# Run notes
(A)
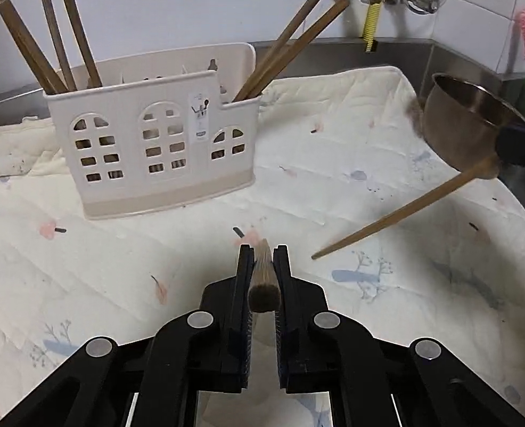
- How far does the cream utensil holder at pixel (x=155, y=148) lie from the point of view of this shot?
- 277 mm
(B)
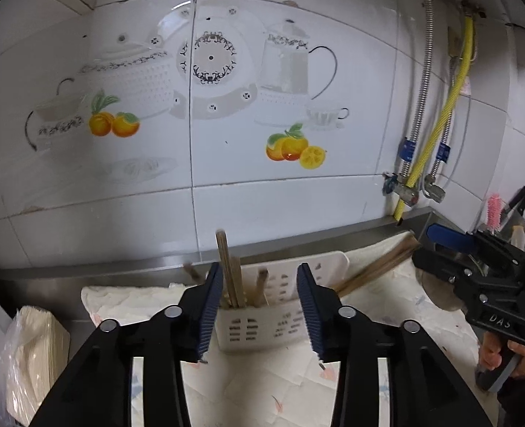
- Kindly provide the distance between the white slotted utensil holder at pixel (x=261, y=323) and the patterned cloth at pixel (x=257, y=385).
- 114 mm
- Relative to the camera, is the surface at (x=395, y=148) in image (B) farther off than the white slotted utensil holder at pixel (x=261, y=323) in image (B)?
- yes
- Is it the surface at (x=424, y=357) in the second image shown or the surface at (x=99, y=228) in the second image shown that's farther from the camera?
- the surface at (x=99, y=228) in the second image shown
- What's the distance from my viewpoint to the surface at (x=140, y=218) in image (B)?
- 276 mm
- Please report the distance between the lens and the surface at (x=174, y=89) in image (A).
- 241 mm
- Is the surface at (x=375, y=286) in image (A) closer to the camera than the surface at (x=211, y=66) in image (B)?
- no
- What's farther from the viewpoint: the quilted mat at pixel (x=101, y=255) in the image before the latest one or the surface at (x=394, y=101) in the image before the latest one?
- the surface at (x=394, y=101) in the image before the latest one
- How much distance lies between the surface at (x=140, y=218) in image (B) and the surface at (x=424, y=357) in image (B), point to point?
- 321 mm
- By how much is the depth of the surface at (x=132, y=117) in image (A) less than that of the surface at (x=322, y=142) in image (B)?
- 71 mm
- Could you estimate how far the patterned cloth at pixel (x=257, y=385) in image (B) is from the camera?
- 257 mm
